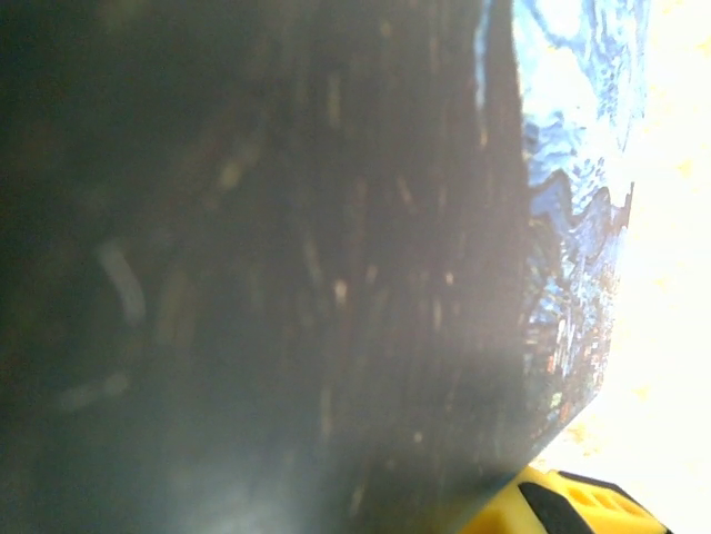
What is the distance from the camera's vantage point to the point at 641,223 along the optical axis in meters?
0.545

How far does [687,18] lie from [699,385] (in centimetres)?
44.1

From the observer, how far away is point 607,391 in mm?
563

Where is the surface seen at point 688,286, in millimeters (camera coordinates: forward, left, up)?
(525, -411, -22)

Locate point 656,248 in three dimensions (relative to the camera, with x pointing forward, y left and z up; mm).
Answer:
(539, -381, 24)

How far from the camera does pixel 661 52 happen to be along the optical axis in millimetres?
534

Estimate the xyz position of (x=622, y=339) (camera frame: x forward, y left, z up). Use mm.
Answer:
(555, -349, -92)

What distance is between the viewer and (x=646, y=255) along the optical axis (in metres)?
0.544

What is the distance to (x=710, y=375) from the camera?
51.7 centimetres

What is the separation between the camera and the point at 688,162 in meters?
0.524

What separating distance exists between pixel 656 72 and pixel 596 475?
517 mm

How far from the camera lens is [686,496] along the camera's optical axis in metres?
0.529

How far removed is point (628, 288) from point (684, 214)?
0.357 ft

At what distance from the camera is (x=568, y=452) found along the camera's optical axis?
583 millimetres

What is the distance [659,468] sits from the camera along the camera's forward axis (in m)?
0.540
